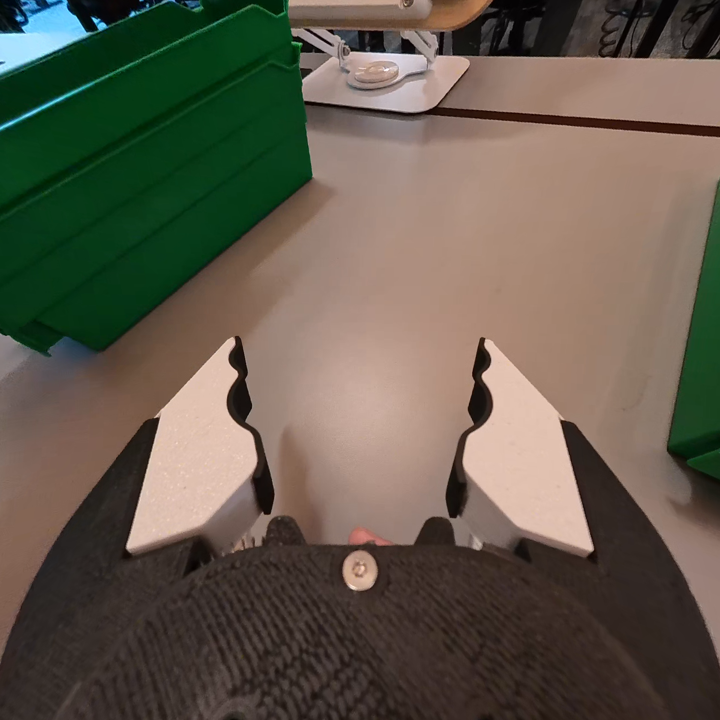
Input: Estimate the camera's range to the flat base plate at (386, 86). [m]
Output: 0.408 meters
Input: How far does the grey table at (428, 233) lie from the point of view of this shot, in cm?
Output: 26.5 centimeters
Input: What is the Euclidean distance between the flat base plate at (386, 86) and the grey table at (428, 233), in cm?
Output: 29.7 centimeters
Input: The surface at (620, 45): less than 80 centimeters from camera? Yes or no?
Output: no
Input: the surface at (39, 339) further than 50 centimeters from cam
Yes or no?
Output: no
